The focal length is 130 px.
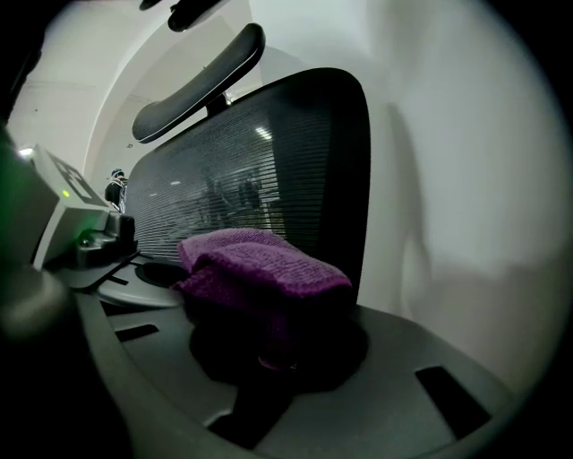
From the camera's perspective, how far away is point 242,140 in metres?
0.20

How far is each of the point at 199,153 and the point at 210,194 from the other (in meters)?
0.10

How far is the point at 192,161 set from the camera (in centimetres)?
22.5

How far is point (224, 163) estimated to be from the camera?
0.21m

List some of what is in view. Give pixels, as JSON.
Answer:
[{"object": "padded headrest", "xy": [201, 81]}, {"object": "cloth", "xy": [260, 264]}]

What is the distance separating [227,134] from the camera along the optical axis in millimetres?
206

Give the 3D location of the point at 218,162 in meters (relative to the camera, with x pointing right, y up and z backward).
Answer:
(-0.121, 0.117, -0.215)

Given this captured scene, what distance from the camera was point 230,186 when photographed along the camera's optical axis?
0.21 m

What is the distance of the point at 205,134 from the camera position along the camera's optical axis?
0.21 m

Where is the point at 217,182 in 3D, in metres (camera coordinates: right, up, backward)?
(-0.118, 0.078, -0.212)

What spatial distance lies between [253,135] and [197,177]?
0.13 metres

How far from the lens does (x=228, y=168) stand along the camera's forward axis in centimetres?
21.0

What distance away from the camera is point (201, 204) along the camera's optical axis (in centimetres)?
21.5
